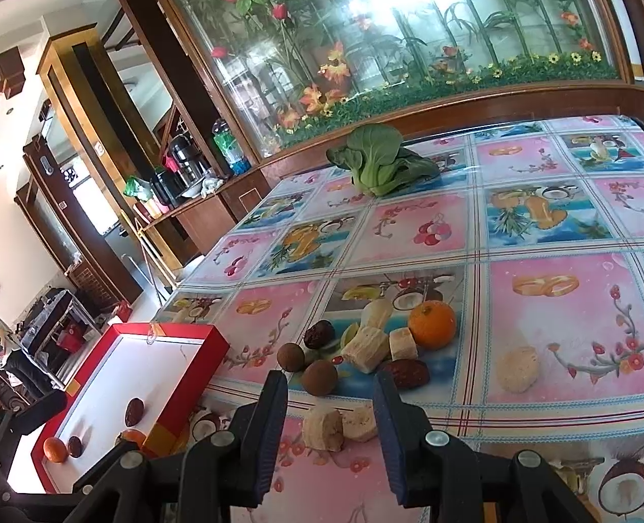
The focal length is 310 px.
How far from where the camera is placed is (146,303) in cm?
292.3

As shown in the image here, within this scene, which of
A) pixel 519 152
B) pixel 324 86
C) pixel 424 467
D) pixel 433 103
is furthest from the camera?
pixel 324 86

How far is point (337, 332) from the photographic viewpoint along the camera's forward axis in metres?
0.246

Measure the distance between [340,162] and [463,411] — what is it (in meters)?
0.374

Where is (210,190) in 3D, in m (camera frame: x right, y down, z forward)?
(-0.558, -0.364, 1.481)

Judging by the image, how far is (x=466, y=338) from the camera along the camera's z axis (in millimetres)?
185

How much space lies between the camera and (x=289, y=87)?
125.2 centimetres

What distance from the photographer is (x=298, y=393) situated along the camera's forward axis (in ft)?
0.686

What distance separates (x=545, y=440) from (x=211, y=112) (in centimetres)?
181.6

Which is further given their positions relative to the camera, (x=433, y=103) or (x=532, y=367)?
(x=433, y=103)

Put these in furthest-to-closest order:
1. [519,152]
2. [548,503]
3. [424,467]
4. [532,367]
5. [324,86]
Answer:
1. [324,86]
2. [519,152]
3. [532,367]
4. [424,467]
5. [548,503]

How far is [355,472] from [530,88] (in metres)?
1.270

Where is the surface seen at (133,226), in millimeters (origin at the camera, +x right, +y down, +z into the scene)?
(-1305, -274, 1897)

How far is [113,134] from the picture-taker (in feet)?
5.511

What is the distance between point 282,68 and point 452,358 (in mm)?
1415

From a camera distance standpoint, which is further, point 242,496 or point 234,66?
point 234,66

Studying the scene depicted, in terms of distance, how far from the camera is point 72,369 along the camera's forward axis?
249.7 cm

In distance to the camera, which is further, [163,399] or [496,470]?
[163,399]

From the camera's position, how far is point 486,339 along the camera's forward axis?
6.93 inches

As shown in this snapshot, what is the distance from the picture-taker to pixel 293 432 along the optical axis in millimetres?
183

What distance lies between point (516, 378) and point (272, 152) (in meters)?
1.506

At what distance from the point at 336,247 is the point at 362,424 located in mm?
235

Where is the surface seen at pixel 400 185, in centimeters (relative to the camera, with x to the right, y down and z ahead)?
(11.1, -11.0, 43.1)
